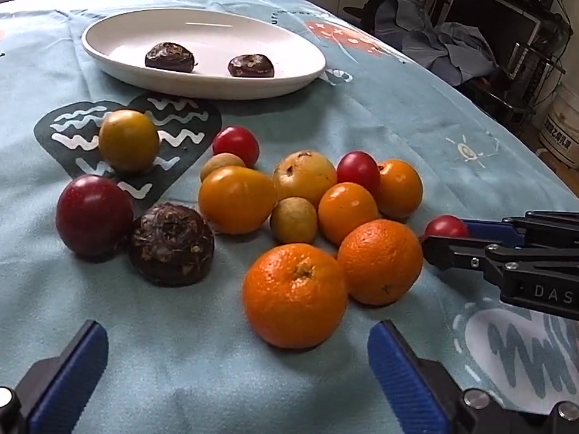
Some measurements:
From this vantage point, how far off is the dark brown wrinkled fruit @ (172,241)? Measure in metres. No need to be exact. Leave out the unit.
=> 0.16
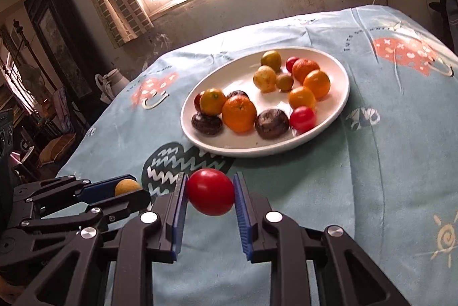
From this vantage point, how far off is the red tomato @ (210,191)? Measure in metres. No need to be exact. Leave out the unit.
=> 0.11
